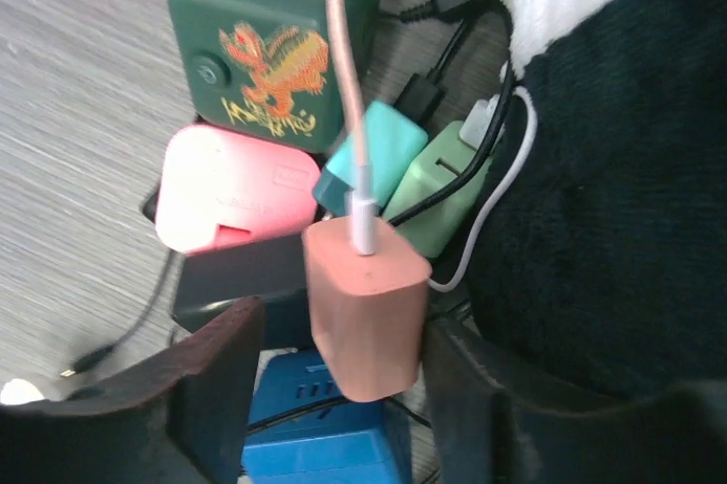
Q: Given the gripper's current pointing direction, how far ahead of the fingertips is the dark green block? Reply in plain English.
A: Roughly 5.5 cm ahead of the tips.
Q: Given the gripper's current pointing direction, how far ahead of the fingertips is the black adapter at (256, 269)? Reply in plain English.
A: Roughly 2.9 cm ahead of the tips.
Q: The gripper tips — how far from the blue power strip at (329, 458)? Reply in plain English.
A: The gap is 5.9 cm.
Q: Where does the dark green block sit laterally compared with the fingertips? Reply in plain English.
A: 2.5 cm to the left or so.
Q: How big is the sideways gap from the hand to the black adapter at (256, 269), and which way? Reply in plain English.
A: 3.3 cm to the left to line up with the black adapter at (256, 269).
